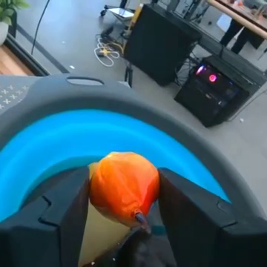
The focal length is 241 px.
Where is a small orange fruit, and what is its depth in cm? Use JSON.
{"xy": [123, 180], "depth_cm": 9.5}
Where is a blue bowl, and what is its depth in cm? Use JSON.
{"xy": [21, 159], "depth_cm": 16.9}
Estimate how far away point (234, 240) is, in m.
0.053
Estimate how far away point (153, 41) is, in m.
2.333
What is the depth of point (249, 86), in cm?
207.0
